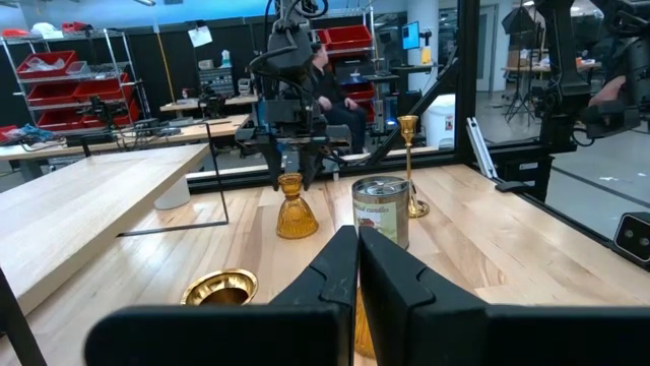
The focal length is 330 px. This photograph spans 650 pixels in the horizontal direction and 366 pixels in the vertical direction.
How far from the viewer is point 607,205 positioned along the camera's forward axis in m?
2.146

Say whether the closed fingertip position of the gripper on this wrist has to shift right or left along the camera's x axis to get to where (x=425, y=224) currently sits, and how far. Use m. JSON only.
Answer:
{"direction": "right", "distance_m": 0.143}

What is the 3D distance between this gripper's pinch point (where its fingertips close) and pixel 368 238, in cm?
1.7

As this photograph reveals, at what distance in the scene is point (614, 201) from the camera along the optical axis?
2183mm

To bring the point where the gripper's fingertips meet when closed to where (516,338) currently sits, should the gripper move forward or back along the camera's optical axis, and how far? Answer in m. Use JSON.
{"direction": "back", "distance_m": 0.074}

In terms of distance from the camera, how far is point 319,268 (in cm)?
7.4

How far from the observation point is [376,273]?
0.079 m

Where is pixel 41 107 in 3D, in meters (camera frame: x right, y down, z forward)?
(-3.751, -1.035, 4.256)

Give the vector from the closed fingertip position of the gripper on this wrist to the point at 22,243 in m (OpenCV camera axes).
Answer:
(-0.234, 0.023, 0.130)

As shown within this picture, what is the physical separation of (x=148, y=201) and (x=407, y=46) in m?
4.203

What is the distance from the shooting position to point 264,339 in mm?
35

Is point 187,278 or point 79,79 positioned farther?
point 79,79

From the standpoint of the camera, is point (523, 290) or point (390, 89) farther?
point (390, 89)

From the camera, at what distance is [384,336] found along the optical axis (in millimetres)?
76

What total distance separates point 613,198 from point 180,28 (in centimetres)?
497.6

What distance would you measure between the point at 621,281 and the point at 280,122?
17.83 inches

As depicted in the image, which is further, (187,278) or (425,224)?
(425,224)

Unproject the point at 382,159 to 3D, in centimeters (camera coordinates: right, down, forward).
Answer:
(13.0, -6.5, 78.3)

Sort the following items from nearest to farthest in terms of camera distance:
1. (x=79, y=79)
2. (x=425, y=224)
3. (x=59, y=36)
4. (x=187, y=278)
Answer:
(x=187, y=278)
(x=425, y=224)
(x=59, y=36)
(x=79, y=79)

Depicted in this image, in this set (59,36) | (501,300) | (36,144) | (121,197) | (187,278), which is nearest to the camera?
(121,197)

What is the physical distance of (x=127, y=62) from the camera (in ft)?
14.249

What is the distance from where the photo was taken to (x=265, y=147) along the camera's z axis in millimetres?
506

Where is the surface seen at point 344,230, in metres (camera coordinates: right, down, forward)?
(0.005, 0.013, 0.100)

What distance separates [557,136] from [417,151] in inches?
13.08

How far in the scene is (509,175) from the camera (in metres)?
0.801

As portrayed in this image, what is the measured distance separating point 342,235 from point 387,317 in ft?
0.094

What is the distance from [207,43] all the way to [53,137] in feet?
8.566
